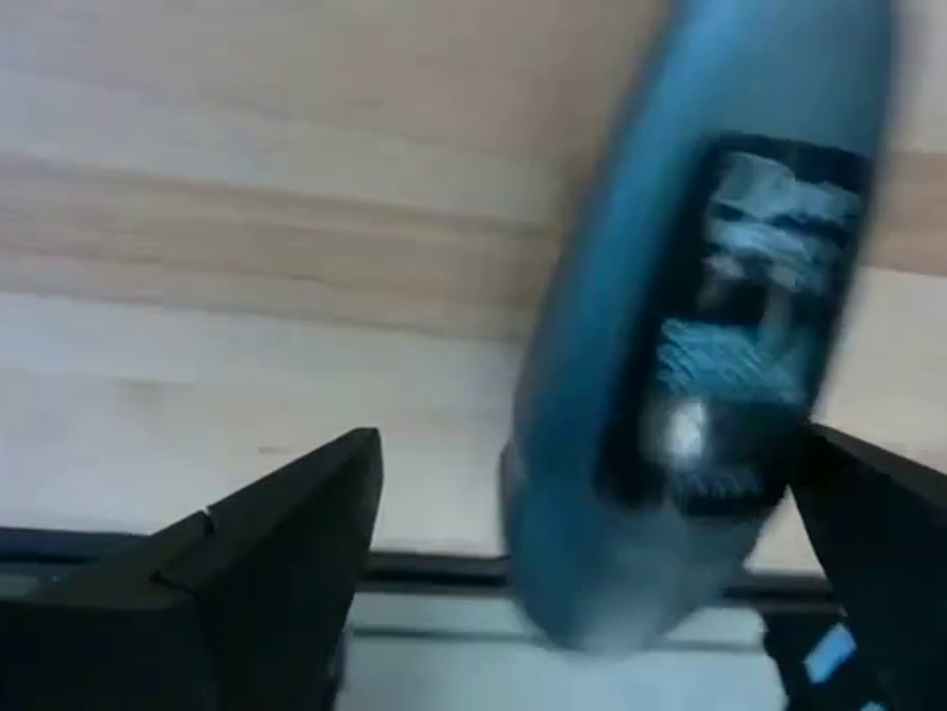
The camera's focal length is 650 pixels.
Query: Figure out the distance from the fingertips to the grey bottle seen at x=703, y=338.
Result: 38 mm
